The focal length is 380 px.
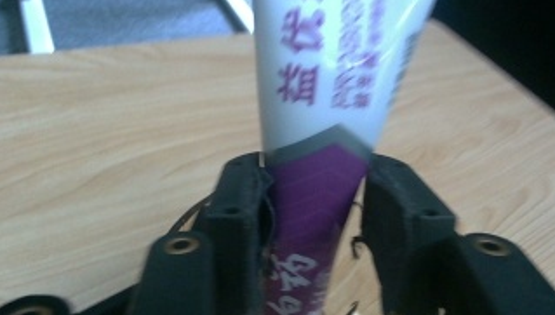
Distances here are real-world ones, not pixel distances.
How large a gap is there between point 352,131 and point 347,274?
15.0cm

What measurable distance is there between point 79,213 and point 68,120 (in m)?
0.075

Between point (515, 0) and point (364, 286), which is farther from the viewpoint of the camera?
point (515, 0)

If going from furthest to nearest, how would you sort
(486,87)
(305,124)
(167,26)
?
1. (167,26)
2. (486,87)
3. (305,124)

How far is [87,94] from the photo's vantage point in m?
0.269

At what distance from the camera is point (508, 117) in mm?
374

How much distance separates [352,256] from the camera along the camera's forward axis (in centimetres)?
22.2

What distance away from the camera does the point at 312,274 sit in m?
0.102

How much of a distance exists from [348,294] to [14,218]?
0.184m

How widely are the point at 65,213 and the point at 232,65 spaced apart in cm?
18.4

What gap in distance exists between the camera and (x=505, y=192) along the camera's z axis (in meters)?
0.296

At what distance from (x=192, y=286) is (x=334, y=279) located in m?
0.164

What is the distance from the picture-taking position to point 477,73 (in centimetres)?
42.2

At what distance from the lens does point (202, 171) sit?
0.803 feet

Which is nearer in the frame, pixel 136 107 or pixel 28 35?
pixel 136 107

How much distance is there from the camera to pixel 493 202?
28.5 centimetres

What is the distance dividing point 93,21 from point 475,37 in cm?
133.1

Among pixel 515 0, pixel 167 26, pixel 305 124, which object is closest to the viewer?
pixel 305 124

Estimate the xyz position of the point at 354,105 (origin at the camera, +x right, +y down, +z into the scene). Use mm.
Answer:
(17, -11, 83)

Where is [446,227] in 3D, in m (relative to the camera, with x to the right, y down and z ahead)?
(0.034, 0.014, 0.075)

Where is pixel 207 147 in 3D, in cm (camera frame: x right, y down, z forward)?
(-4.8, -0.7, 26.0)

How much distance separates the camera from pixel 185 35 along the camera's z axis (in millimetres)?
1433

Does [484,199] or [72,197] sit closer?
[72,197]
